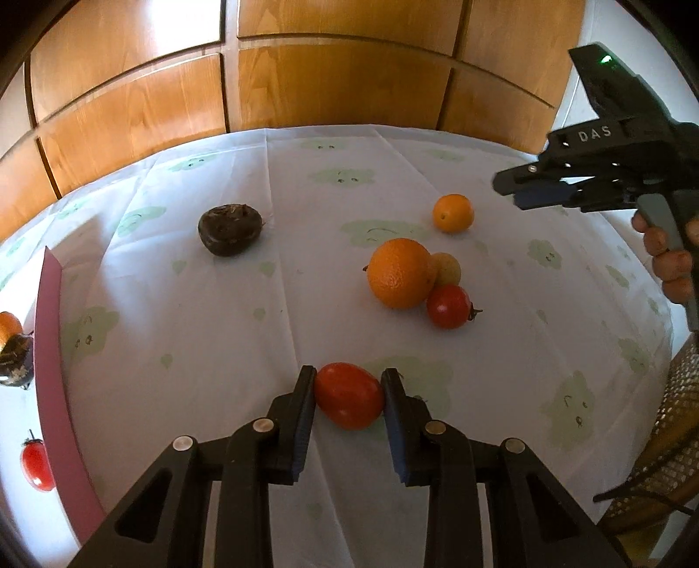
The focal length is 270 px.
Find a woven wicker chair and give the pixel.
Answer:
(672, 441)

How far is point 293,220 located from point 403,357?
0.433 ft

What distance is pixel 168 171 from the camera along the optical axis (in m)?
0.244

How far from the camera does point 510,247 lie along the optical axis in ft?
0.708

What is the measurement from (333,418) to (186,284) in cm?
12.3

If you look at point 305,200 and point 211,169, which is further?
point 211,169

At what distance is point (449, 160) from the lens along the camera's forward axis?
32.7cm

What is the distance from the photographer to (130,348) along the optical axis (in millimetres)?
116

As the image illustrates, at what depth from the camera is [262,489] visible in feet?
0.174

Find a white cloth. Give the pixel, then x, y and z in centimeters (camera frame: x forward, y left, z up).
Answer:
[245,332], at (13.5, 5.4, -1.5)

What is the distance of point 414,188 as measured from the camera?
0.254 metres

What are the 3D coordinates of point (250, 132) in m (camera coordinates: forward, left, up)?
(0.320, 0.143, 0.254)

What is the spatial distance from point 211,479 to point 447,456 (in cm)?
6.9

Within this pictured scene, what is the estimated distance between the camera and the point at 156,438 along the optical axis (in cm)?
9.2

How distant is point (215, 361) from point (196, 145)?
346 millimetres

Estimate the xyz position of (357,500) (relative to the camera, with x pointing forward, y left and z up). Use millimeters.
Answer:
(90, -4, -82)

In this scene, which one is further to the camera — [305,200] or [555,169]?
[305,200]

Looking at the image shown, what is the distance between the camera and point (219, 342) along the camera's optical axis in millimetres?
129

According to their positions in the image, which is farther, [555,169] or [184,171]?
[184,171]
